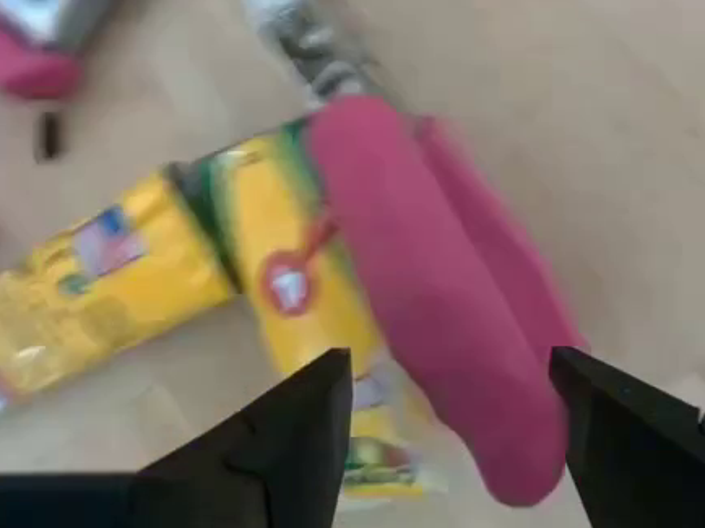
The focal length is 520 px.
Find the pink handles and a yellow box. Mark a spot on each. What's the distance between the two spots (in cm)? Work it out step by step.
Pink handles: at (502, 437), depth ~ 9.1 cm
Yellow box: at (88, 291), depth ~ 12.5 cm
Difference in the image plane ~ 9.6 cm
Depth difference = 12.5 - 9.1 = 3.4 cm
Distance = sqrt(difference in the image plane**2 + depth difference**2) = sqrt(9.6**2 + 3.4**2) = 10.2 cm
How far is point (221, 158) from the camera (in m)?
0.122
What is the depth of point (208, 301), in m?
0.126
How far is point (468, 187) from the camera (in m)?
0.114
